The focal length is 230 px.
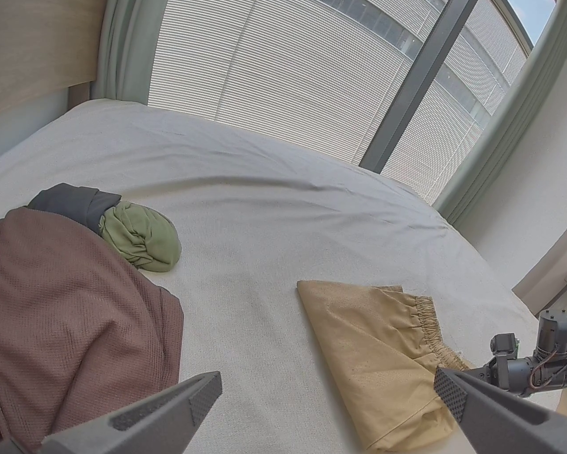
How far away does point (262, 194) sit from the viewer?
56.6 centimetres

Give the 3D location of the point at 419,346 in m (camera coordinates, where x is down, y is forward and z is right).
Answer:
(0.185, 0.286, 0.209)

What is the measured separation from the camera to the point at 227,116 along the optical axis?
3.846ft

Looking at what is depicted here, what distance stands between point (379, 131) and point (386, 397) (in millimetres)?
1530

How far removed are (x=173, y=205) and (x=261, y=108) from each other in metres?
0.973

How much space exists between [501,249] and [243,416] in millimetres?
2158

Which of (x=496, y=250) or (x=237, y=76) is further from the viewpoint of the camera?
(x=496, y=250)

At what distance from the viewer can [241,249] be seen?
15.28 inches

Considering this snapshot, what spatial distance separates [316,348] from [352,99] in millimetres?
1383

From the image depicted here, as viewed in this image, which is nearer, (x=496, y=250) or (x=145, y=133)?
(x=145, y=133)

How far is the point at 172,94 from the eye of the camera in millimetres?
1032

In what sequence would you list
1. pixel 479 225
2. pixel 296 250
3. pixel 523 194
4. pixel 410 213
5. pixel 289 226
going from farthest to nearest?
pixel 479 225
pixel 523 194
pixel 410 213
pixel 289 226
pixel 296 250

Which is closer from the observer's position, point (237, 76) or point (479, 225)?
point (237, 76)

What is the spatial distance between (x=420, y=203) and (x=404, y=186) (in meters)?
0.242

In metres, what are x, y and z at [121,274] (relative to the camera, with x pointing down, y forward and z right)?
(0.049, 0.241, -0.192)

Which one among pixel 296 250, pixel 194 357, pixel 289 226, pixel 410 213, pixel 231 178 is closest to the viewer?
pixel 194 357

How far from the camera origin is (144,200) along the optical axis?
405 millimetres

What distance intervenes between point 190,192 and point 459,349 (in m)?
0.642

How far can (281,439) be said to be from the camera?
0.170m

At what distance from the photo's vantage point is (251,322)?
281 millimetres

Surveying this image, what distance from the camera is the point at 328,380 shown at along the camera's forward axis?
238mm

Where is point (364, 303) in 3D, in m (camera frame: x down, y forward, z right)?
(0.114, 0.313, 0.119)

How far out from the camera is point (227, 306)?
0.291m
